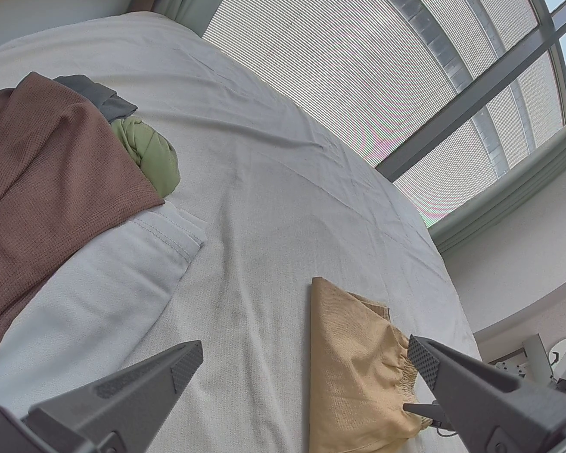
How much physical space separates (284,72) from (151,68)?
30.56 inches

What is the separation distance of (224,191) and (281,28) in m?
1.009

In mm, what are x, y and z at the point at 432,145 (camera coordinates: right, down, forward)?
(923, -518, 1173)

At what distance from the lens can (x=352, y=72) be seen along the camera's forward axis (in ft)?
3.257

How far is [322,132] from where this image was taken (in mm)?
979

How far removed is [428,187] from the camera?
141.4cm

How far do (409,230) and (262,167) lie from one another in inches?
32.23

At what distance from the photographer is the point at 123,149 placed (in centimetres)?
22.3

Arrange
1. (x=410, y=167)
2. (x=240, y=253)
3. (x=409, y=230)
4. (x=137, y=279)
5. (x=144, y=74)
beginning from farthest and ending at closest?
(x=410, y=167), (x=409, y=230), (x=144, y=74), (x=240, y=253), (x=137, y=279)

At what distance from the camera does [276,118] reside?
0.704 metres

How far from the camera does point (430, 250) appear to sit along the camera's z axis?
41.60 inches

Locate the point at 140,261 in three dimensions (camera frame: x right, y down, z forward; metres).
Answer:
(-0.137, 0.033, 0.194)

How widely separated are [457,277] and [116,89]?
2.355m

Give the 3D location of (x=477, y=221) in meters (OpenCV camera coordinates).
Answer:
(1.603, -0.052, 1.459)

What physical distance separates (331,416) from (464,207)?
189.2cm

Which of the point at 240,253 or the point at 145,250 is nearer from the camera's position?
the point at 145,250

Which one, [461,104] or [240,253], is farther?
[461,104]

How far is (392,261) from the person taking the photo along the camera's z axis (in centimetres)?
61.2

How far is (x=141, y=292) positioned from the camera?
0.186 m

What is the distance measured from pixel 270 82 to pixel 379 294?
3.611 feet

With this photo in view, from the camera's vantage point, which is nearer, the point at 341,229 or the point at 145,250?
the point at 145,250

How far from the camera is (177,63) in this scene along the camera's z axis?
0.511 meters

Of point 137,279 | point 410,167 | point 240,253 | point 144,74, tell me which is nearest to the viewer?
point 137,279
